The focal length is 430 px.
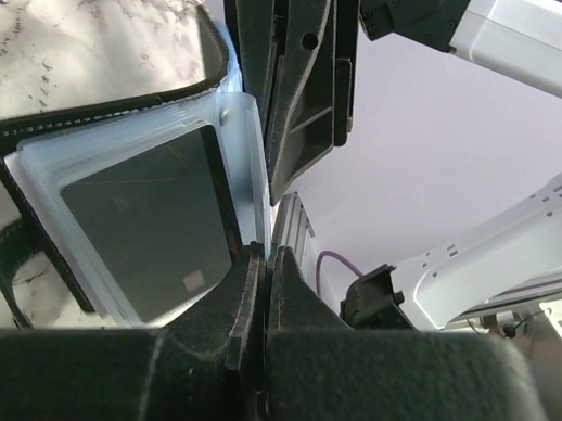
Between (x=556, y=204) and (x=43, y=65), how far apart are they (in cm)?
38.5

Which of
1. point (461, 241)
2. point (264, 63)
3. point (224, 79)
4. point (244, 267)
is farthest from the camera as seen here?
point (461, 241)

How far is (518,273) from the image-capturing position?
0.365 meters

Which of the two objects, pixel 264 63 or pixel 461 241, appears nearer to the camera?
pixel 264 63

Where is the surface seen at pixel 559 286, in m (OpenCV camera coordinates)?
(0.463, 0.127, 0.693)

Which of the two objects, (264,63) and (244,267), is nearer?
(244,267)

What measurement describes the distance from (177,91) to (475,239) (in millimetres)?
324

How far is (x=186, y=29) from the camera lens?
0.464m

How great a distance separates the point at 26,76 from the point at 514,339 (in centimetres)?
99.4

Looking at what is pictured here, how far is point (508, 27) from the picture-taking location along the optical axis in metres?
0.277

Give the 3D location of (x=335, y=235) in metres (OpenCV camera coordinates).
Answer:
(0.097, 0.045, 0.754)

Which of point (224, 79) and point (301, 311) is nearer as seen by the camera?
point (301, 311)

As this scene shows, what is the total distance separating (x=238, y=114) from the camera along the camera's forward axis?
0.500ft

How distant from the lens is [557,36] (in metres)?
0.276

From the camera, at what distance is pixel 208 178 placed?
16.1 cm

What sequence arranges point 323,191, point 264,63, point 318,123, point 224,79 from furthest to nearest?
point 323,191, point 318,123, point 264,63, point 224,79

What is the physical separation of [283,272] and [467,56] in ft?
0.828

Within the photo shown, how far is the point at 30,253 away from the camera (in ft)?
0.643

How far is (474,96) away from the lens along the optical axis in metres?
0.606

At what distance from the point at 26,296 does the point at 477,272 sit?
13.40 inches

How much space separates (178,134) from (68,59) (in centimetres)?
16.0

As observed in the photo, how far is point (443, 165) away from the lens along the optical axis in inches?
26.17

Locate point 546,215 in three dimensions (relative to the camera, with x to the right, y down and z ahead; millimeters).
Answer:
(221, 4, 347)
